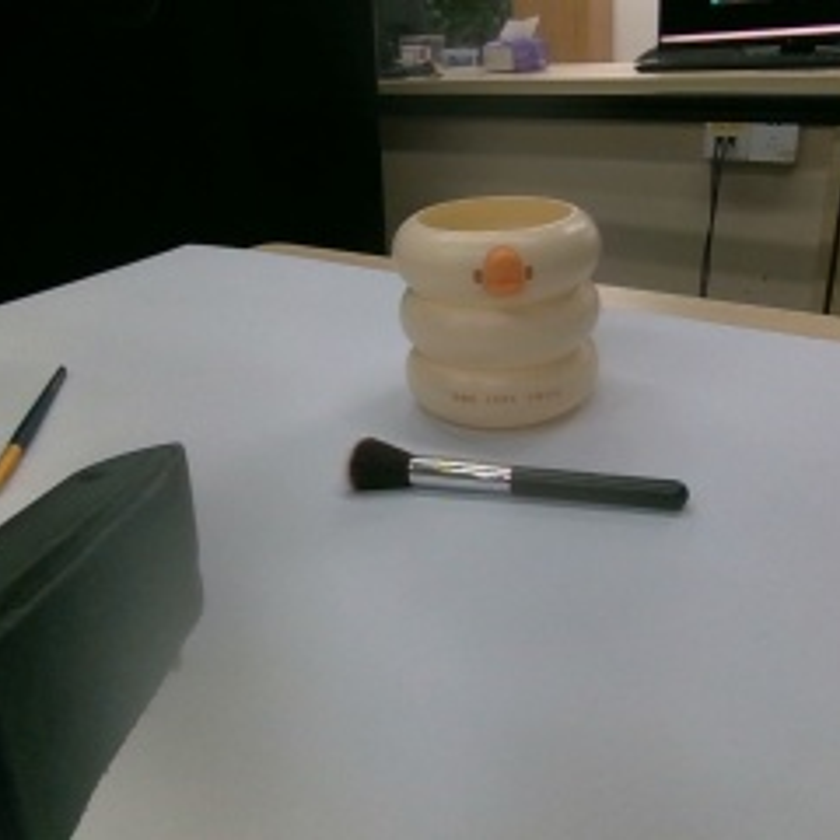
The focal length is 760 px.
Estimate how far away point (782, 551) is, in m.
0.29
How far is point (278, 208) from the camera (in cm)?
158.2
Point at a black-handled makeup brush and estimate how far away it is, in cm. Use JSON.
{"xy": [512, 477], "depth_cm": 32.8}
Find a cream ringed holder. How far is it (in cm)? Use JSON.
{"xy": [498, 309], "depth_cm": 35.1}
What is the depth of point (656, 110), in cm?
117.4
